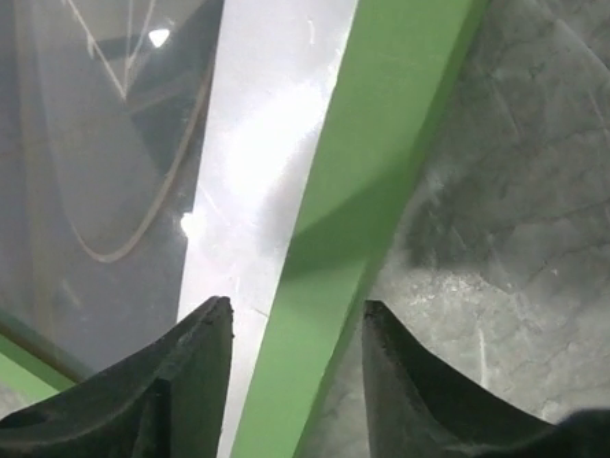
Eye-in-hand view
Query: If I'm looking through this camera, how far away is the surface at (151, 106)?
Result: 16.3 centimetres
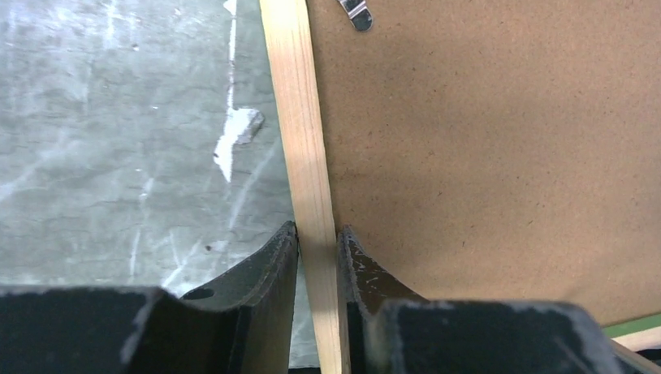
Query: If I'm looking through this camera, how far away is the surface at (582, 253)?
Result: 17.7 centimetres
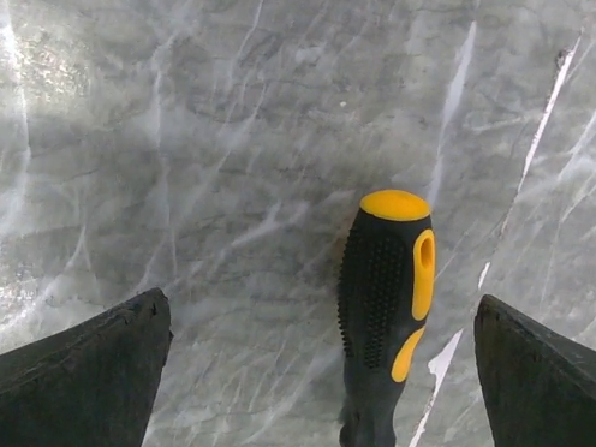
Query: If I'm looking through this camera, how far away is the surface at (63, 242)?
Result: 15.0 centimetres
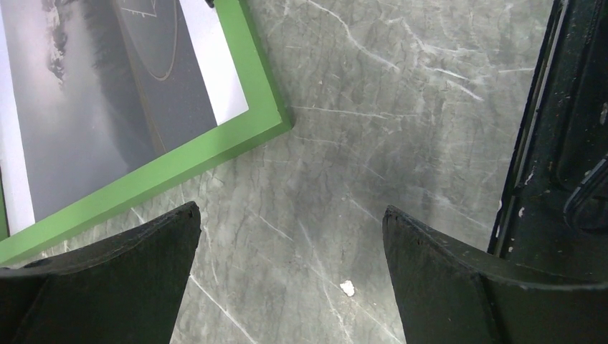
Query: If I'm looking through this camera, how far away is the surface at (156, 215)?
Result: 26.4 centimetres
